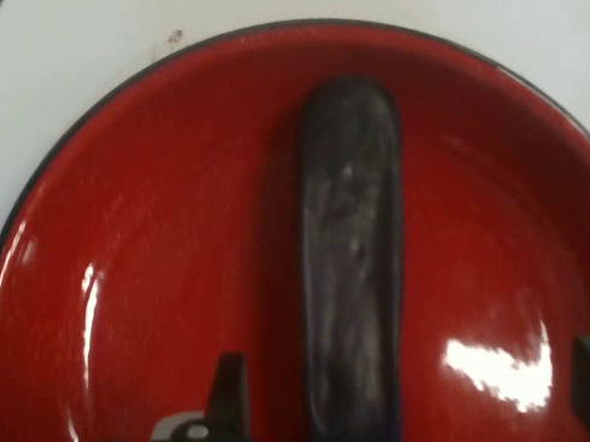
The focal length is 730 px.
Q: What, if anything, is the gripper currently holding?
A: The gripper is not holding anything.
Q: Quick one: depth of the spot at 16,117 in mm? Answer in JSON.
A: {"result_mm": 292}
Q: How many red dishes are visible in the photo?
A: One
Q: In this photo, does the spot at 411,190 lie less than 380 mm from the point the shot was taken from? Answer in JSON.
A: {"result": true}
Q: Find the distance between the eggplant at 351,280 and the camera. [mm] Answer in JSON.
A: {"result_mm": 252}
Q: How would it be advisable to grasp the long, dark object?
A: Gently, across its narrow width
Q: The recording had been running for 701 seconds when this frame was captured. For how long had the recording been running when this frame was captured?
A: 701 seconds
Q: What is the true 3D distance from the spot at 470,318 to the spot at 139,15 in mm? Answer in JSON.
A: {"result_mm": 182}
